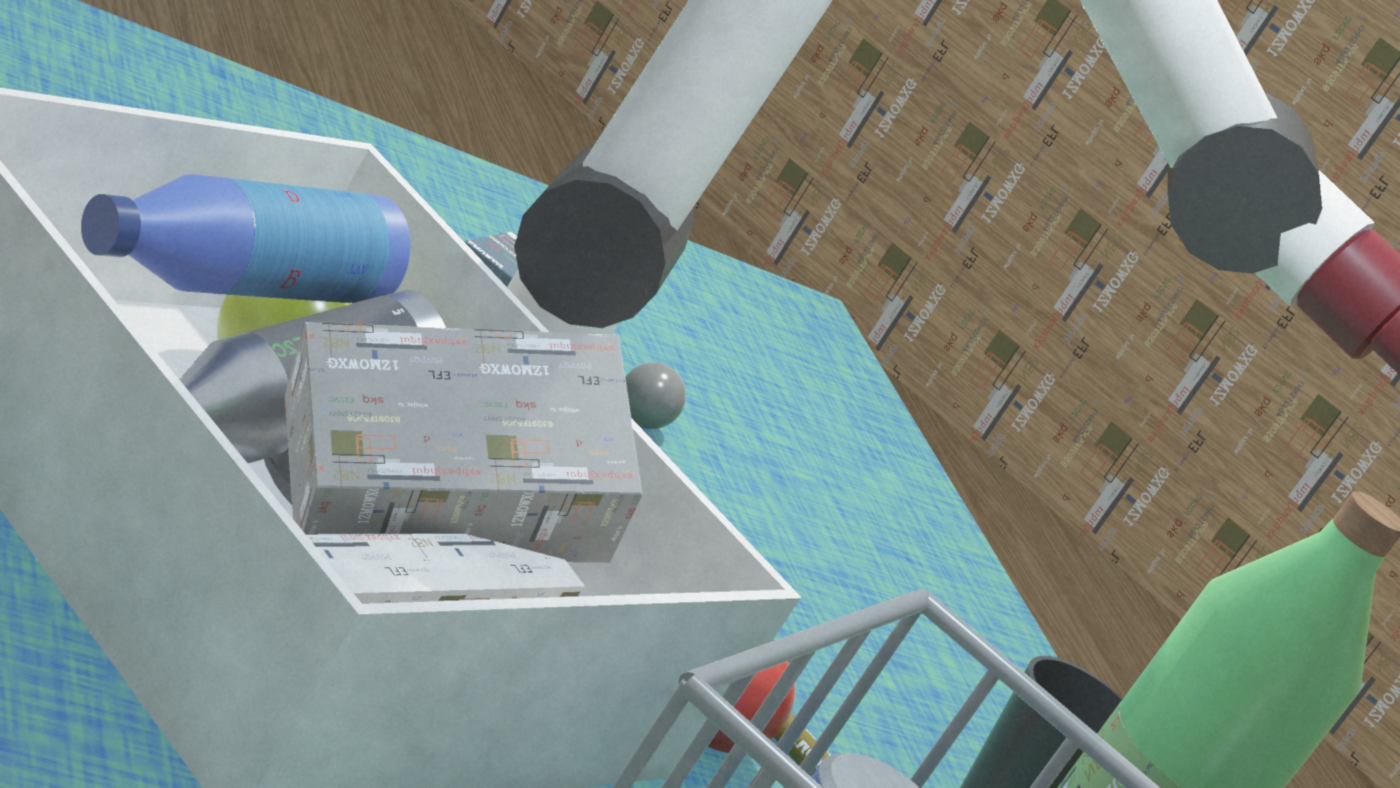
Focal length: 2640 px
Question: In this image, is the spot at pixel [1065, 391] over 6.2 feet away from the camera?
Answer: yes

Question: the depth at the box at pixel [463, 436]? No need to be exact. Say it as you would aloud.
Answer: four feet

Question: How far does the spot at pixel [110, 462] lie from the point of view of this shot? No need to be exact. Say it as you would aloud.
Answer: four feet

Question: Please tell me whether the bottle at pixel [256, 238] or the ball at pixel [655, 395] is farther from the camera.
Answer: the ball

